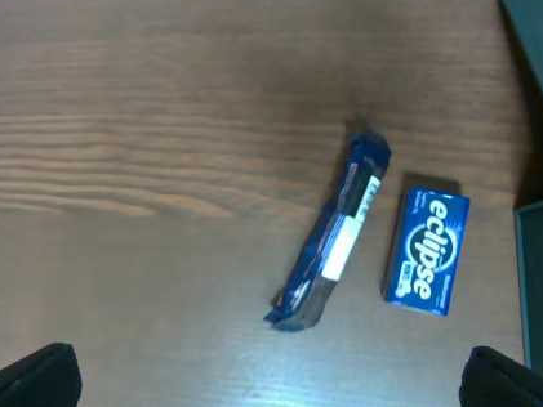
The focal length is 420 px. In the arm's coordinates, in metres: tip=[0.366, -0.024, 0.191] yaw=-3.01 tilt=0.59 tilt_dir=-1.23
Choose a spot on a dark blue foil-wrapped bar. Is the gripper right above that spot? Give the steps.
Dark blue foil-wrapped bar: at (296, 312)
Spot straight below the gripper: (300, 304)
Offset right in the image: about -0.003 m
Offset up in the image: about -0.006 m
Image right, in the arm's axes = (cos(yaw), sin(yaw)) = (cos(-3.01), sin(-3.01)) = (-0.991, -0.131)
Image up, in the arm's axes = (-sin(yaw), cos(yaw)) = (0.131, -0.991)
Move = offset right * image right + offset up * image up = -0.003 * (-0.991, -0.131) + (-0.006) * (0.131, -0.991) = (0.002, 0.006) m
Target = tip + move = (0.366, -0.024) + (0.002, 0.006) = (0.368, -0.018) m
Length of the move = sqrt(0.002^2 + 0.006^2) = 0.006 m
Lined up (within 0.02 m)? 0.006 < 0.02, so yes
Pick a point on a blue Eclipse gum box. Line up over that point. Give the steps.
Blue Eclipse gum box: at (422, 269)
Spot straight below the gripper: (300, 304)
Offset right in the image: about 0.077 m
Offset up in the image: about 0.023 m
Image right, in the arm's axes = (cos(yaw), sin(yaw)) = (cos(-3.01), sin(-3.01)) = (-0.991, -0.131)
Image up, in the arm's axes = (-sin(yaw), cos(yaw)) = (0.131, -0.991)
Move = offset right * image right + offset up * image up = 0.077 * (-0.991, -0.131) + 0.023 * (0.131, -0.991) = (-0.073, -0.033) m
Target = tip + move = (0.366, -0.024) + (-0.073, -0.033) = (0.293, -0.057) m
Length of the move = sqrt((-0.073)^2 + (-0.033)^2) = 0.080 m
Already lined up (within 0.02 m)? 0.080 >= 0.02, so no
